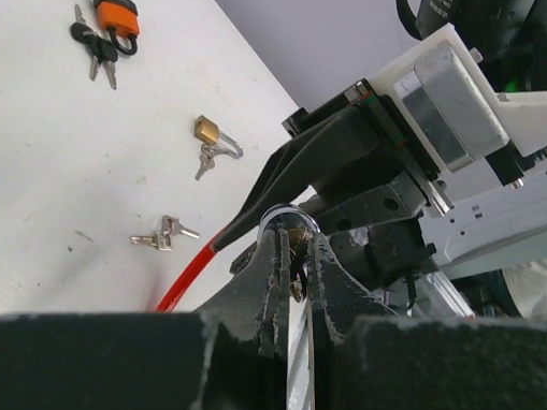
What's the depth of pixel column 300, row 77 in this frame? Use a full sentence.
The distance between the lens and pixel column 300, row 77 is 0.764 m.
What's the depth of pixel column 260, row 91 in this frame? Use a full sentence.
The distance between the lens and pixel column 260, row 91 is 0.666 m.
What's the depth of pixel column 41, row 260 in this frame? Use a full sentence.
The distance between the lens and pixel column 41, row 260 is 0.310 m.
What's the depth of pixel column 543, row 70 in this frame? Use a full sentence.
The distance between the lens and pixel column 543, row 70 is 0.226 m.
What's the depth of pixel column 163, row 232 in this frame? Use a full sentence.
The distance between the lens and pixel column 163, row 232 is 0.398 m.
What's the depth of pixel column 522, row 367 in this frame? Use a full sentence.
The distance between the lens and pixel column 522, row 367 is 0.030 m.
depth of pixel column 417, row 162
Use a full sentence.
Along the camera's viewing axis, pixel column 417, row 162 is 0.204 m out.
